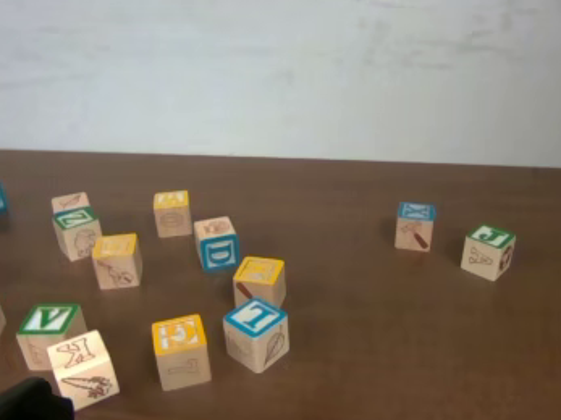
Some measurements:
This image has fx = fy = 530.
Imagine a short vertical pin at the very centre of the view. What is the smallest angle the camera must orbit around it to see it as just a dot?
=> About 62 deg
